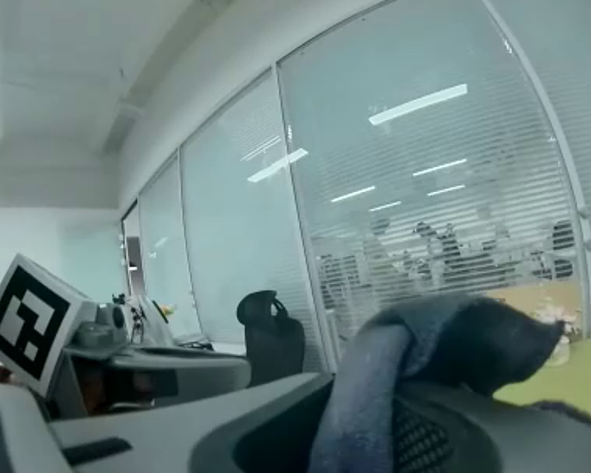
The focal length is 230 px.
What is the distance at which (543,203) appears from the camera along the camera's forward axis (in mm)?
504

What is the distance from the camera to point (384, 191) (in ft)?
2.85

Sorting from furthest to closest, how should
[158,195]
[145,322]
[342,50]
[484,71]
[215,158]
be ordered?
[158,195] → [215,158] → [145,322] → [342,50] → [484,71]

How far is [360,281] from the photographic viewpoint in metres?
0.92

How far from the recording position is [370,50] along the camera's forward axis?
919mm

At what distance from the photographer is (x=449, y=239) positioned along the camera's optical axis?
707mm

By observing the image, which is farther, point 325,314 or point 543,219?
point 325,314

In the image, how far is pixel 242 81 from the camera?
4.738 ft

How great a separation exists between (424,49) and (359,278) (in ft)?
3.37

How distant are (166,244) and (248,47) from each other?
5.436 feet

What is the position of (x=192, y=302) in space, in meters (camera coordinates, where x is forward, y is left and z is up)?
(1.710, 0.780, -0.472)

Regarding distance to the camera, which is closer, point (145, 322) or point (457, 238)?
point (457, 238)

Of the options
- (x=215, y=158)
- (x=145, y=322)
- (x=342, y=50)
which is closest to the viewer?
(x=342, y=50)

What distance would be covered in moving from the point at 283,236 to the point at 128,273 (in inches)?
113.22

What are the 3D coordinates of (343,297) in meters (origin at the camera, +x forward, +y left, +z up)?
(0.969, -0.202, -0.261)

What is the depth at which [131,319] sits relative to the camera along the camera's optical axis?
4.160 ft

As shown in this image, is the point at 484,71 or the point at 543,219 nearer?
the point at 543,219

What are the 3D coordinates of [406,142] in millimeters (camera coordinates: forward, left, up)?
(817, -412, 372)

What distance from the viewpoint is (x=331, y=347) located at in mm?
996

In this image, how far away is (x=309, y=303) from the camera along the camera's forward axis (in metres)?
1.05

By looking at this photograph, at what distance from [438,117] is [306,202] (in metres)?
0.67

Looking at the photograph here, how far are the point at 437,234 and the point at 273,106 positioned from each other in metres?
1.09

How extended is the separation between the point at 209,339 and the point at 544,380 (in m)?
1.82
